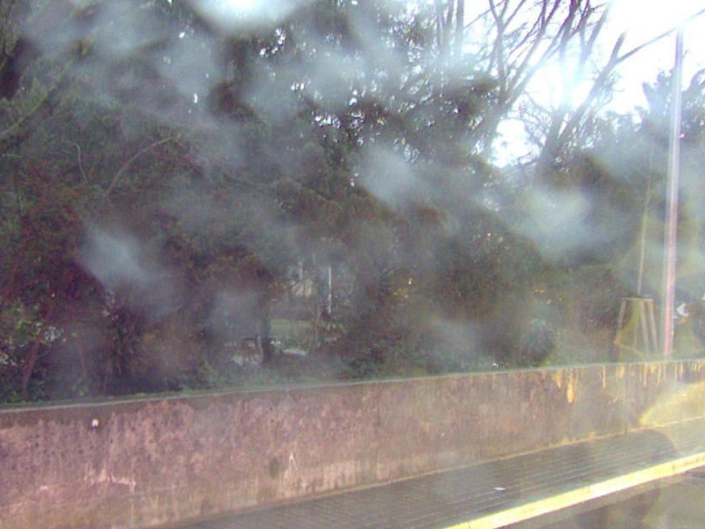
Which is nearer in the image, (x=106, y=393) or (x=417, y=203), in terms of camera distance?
(x=106, y=393)

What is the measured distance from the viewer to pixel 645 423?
11484 millimetres

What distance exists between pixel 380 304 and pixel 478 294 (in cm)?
141

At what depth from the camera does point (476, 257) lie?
1108 cm

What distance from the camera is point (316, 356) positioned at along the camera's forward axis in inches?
393

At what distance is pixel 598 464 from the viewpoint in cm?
855

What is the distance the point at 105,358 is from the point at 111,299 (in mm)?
473

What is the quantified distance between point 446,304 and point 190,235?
4219 millimetres

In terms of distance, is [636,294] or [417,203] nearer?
[417,203]

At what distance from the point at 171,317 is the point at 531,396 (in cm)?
404

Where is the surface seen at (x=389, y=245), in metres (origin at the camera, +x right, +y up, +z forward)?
(0.40, 0.21, 10.07)

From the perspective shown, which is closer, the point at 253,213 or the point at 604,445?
the point at 253,213

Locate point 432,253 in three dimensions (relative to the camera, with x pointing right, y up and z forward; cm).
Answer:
(87, 12, 1016)

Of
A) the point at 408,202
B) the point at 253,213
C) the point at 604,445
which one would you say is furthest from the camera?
the point at 604,445

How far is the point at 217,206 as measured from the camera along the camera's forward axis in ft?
23.6

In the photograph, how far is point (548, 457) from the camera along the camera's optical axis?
885 centimetres

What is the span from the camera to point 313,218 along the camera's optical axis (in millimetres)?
9261

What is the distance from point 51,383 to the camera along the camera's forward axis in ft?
22.1

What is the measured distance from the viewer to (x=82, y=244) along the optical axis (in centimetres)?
601

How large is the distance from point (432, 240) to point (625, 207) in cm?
1391

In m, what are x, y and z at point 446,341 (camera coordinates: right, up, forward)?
(1.05, -0.88, 10.38)

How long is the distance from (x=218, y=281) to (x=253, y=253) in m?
0.37

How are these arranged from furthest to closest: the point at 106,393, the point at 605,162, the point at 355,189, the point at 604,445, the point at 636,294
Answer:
the point at 605,162
the point at 636,294
the point at 604,445
the point at 355,189
the point at 106,393
